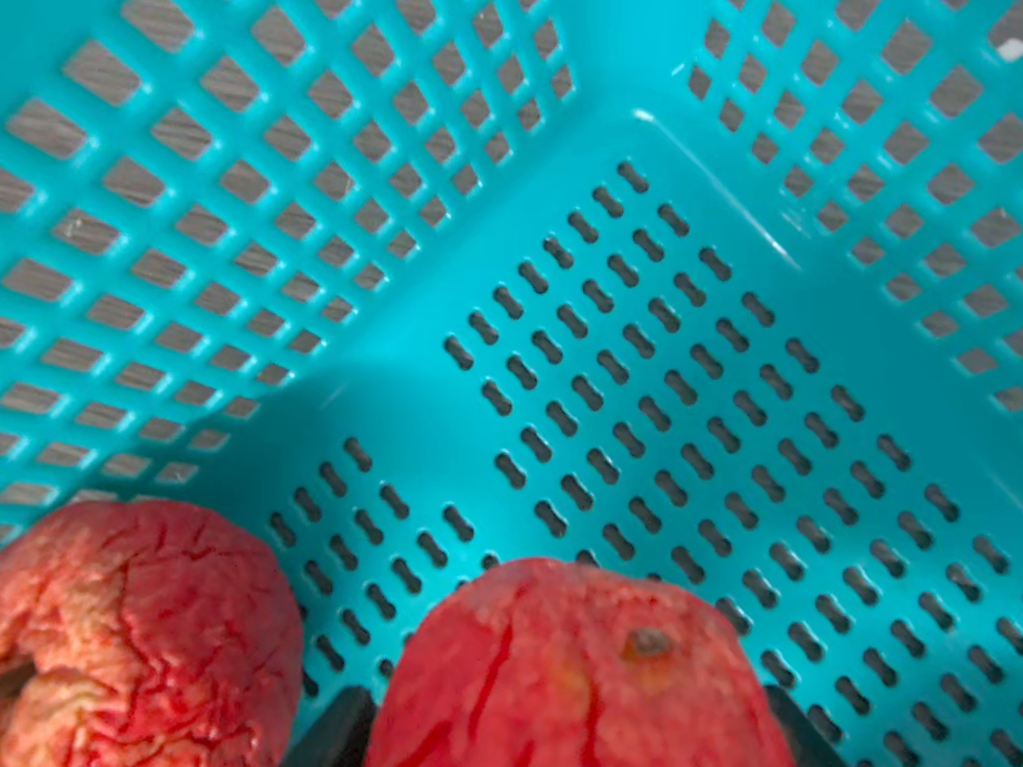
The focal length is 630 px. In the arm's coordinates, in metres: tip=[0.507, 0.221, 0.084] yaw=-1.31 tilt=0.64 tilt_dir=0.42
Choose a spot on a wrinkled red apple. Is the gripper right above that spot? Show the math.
Wrinkled red apple: pixel (570, 763)
Spot straight below the gripper: (577, 713)
Error right in the picture ≈ 0.003 m
Error up in the picture ≈ 0.006 m, ignoring height (the point only appears below the landing spot because of the viewpoint)
Picture right, in the arm's axes = (cos(yaw), sin(yaw)) = (cos(-1.31), sin(-1.31)) = (0.258, -0.966)
Picture up, in the arm's axes = (-sin(yaw), cos(yaw)) = (0.966, 0.258)
Move = error right × picture right + error up × picture up = 0.003 × (0.258, -0.966) + 0.006 × (0.966, 0.258) = (0.007, -0.001) m
Goal = tip + move = (0.507, 0.221) + (0.007, -0.001) = (0.514, 0.220) m
Distance to move = √(0.007² + (-0.001)²) = 0.007 m
Lined up (within 0.02 m)? 0.007 < 0.02, so yes
